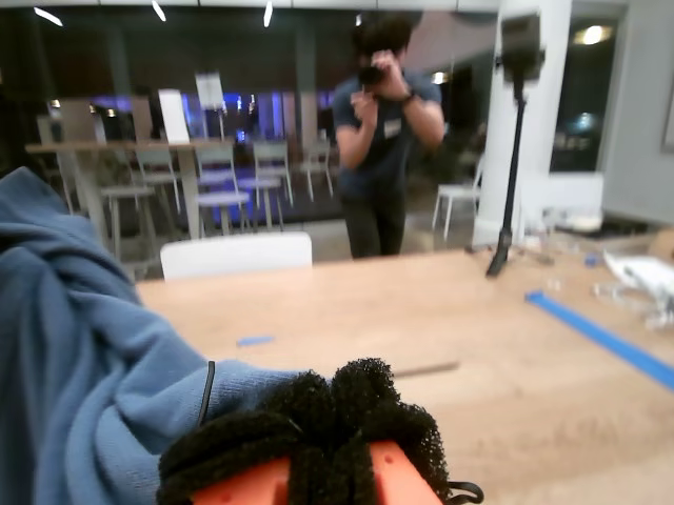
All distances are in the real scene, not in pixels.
Q1. How long would a straight line from the spot at x=219, y=446 to the spot at x=458, y=435 be? No need to be exact.
A1. 0.43 m.

Q2. Between the spot at x=595, y=433 and the spot at x=407, y=444, what's closest to the camera?
A2. The spot at x=407, y=444.

Q3. So how far away from us is the spot at x=418, y=351 in this picture? No need to be exact.
A3. 0.58 m.

Q4. Which lies at the greater depth: the spot at x=219, y=446 or the spot at x=577, y=253?
A4. The spot at x=577, y=253.

Q5. Measure the straight-line distance from the spot at x=407, y=444 to the spot at x=418, y=351. No need to be exact.
A5. 0.53 m.

Q6. how far away is the spot at x=601, y=478 from the spot at x=595, y=433
No need to be exact.
A6. 0.07 m.

